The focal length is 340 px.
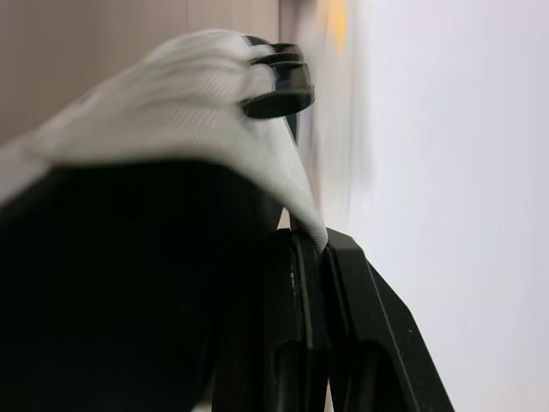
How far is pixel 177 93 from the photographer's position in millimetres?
72

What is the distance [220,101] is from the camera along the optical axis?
0.230ft

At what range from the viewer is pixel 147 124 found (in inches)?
2.75

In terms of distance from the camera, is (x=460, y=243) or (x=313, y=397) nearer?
(x=313, y=397)

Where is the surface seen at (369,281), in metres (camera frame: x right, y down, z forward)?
(0.019, 0.015, 0.066)

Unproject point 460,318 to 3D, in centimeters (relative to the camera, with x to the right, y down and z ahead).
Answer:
(28.3, 16.9, 50.5)

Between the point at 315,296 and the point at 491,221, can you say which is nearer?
the point at 315,296

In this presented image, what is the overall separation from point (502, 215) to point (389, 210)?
162 millimetres

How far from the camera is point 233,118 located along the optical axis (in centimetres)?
7.0

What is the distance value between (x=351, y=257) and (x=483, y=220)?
529 mm

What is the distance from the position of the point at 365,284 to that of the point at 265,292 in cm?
1.9

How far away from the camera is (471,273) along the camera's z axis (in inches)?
19.85

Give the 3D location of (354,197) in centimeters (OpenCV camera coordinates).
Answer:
(13.5, -1.5, 56.0)

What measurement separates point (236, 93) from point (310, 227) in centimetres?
3.3

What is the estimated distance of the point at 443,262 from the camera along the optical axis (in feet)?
1.70

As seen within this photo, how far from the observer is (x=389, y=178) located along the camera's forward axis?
0.55 metres

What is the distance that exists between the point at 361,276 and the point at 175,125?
4.8 centimetres

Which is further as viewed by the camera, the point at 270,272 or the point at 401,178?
the point at 401,178

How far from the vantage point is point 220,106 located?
2.72 inches

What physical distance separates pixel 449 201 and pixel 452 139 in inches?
3.84

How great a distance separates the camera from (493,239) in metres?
0.50
